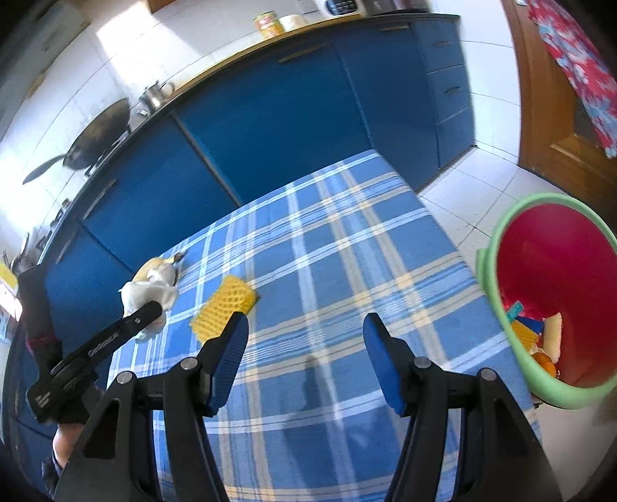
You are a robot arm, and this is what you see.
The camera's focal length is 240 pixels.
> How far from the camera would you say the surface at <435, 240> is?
20.1 cm
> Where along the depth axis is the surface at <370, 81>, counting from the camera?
57.9 cm
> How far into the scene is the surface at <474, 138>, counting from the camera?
96.8 cm
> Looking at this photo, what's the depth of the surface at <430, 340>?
15.1 cm
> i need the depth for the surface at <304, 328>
20.4 cm
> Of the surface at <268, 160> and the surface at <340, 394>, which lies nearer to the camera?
The surface at <340, 394>
